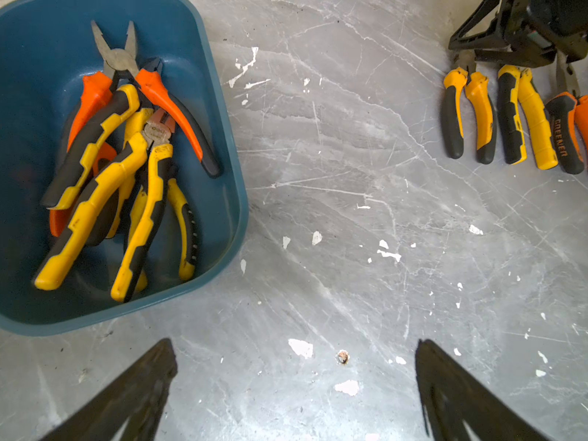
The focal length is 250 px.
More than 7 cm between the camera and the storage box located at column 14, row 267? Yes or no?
Yes.
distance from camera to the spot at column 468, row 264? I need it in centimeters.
24.5 cm.
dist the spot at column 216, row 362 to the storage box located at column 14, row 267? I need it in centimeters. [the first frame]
14.9 cm.
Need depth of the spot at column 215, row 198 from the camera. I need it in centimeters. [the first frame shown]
23.0 cm.
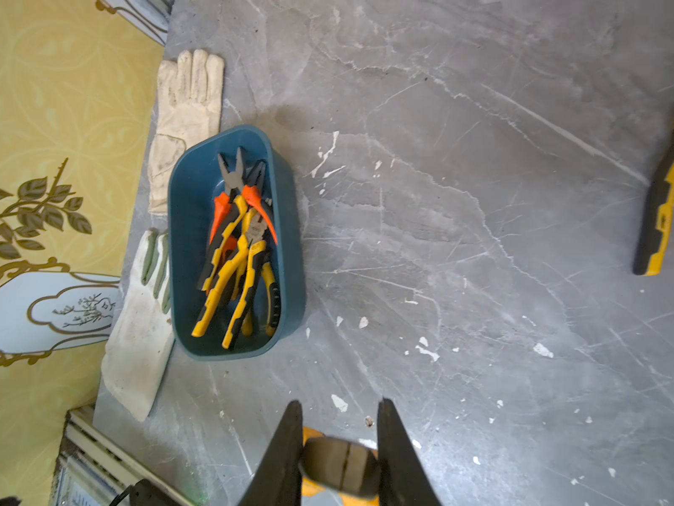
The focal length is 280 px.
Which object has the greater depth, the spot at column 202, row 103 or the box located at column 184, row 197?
The spot at column 202, row 103.
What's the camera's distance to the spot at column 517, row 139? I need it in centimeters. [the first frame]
27.1 cm.
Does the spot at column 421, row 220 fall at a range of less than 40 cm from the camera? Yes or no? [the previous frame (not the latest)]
Yes.
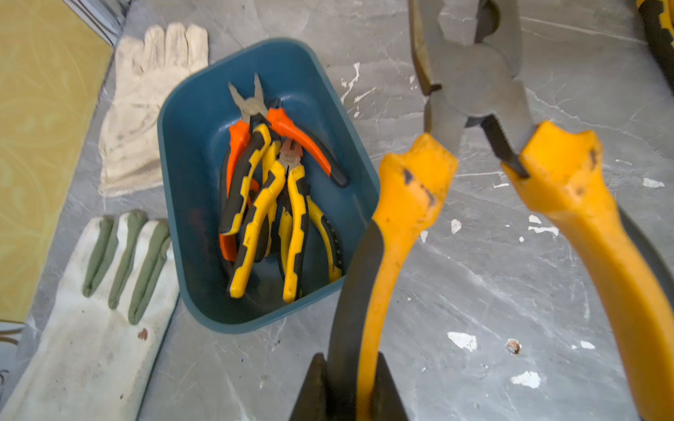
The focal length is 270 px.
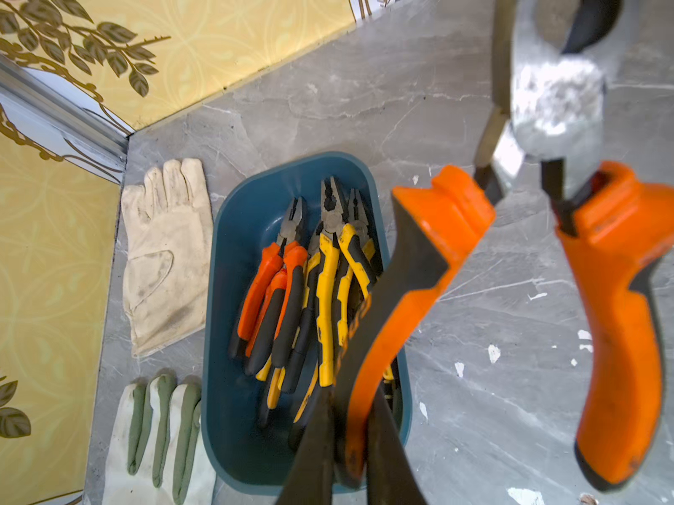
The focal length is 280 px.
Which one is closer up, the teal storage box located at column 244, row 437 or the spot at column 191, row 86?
The teal storage box located at column 244, row 437.
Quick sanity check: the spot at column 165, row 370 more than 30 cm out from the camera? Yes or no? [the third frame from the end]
Yes.
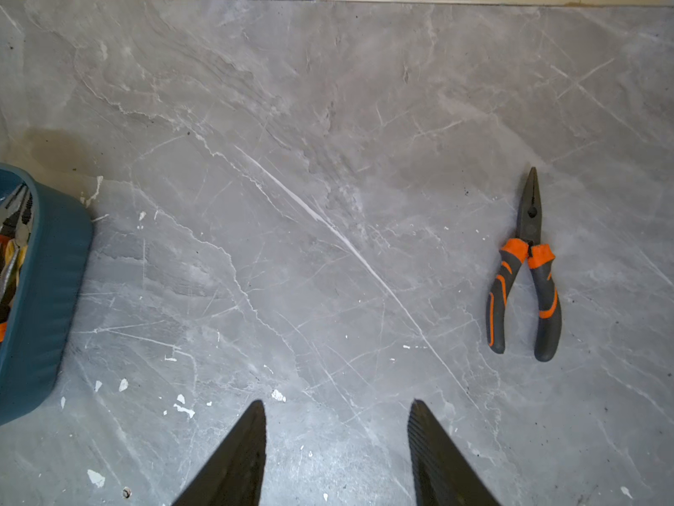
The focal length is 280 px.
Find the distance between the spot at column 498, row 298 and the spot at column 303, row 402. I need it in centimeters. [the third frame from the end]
21.2 cm.
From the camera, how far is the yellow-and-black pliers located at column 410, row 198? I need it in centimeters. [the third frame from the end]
7.0 cm.
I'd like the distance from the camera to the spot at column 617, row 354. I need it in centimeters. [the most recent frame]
26.1 cm.
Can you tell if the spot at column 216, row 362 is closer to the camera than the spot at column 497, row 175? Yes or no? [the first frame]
Yes.
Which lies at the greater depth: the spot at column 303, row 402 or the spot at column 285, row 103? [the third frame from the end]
The spot at column 285, row 103.
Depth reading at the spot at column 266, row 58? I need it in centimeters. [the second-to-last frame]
44.7 cm.
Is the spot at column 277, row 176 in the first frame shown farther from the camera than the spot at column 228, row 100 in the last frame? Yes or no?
No.
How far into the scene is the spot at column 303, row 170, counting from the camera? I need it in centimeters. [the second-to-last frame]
27.6 cm.
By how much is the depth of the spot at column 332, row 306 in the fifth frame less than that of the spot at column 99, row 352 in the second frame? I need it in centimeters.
24.1 cm.
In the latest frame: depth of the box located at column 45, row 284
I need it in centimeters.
26.3 cm.
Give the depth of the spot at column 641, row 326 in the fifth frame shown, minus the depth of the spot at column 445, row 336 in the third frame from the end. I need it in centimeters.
4.7 cm.
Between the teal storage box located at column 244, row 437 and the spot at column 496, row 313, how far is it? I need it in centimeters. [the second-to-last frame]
23.3 cm.
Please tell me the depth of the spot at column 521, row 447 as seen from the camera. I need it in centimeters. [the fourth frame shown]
20.7 cm.
